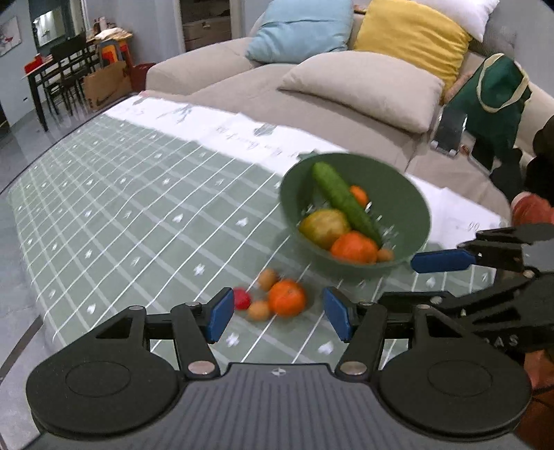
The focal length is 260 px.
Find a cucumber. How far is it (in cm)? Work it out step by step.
Pixel: (335, 189)
Edges: (314, 163), (380, 247)
Size in pixels = sqrt((380 - 314)^2 + (247 - 163)^2) = 107 px
True size ≈ 14.5 cm
Depth = focal length * true size / size in pixels = 260 * 14.5 / 107 = 35.2 cm
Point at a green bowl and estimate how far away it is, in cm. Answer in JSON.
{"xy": [401, 207], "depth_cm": 34.3}
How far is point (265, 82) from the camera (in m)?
0.738
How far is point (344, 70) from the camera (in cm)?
60.0
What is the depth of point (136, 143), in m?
0.544
